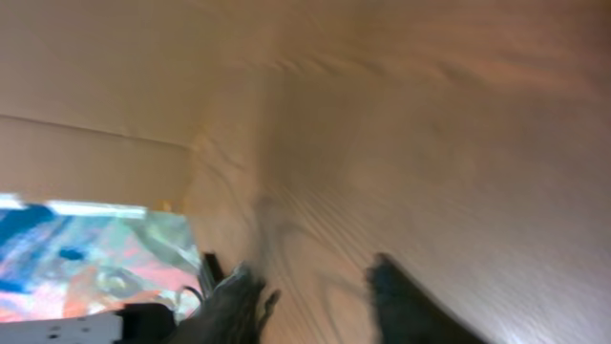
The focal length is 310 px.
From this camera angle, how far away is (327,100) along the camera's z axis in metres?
0.366

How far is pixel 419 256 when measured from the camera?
230 mm

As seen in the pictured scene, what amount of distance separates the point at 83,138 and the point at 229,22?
48.4 cm

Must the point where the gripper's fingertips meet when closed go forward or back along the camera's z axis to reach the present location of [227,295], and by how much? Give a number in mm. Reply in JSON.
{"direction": "back", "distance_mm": 23}

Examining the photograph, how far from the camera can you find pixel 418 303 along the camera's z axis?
64mm

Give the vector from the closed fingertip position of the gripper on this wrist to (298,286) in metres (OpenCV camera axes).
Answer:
(-0.005, 0.100, 0.265)

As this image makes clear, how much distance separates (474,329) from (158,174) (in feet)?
2.925

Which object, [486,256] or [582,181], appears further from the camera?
[486,256]

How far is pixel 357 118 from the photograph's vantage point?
31.5 centimetres

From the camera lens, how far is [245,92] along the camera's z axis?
0.619m

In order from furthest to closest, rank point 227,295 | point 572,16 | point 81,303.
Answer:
point 81,303
point 572,16
point 227,295

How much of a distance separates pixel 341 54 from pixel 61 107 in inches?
29.65

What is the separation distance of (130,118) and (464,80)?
0.846 meters

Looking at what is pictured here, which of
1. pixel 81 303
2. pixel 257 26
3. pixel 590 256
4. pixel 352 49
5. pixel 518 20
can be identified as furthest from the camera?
pixel 81 303

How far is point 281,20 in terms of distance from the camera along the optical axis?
52.1 centimetres

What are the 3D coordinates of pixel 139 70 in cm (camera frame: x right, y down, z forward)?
(-42.7, -26.2, 80.7)

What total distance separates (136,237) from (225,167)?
1.583 ft

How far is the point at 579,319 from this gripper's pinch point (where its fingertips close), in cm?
15.0

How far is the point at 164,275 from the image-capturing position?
1009 millimetres

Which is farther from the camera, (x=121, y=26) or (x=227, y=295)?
(x=121, y=26)

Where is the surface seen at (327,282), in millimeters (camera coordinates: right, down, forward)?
(26, 115, 316)

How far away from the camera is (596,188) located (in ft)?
0.495

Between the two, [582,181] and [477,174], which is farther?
[477,174]

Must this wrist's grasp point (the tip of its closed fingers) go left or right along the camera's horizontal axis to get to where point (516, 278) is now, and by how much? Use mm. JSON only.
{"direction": "right", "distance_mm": 121}

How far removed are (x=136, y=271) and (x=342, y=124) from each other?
92.0cm

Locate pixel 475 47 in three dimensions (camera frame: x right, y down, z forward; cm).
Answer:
(12.2, -8.6, 21.6)

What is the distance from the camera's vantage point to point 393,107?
0.274 metres
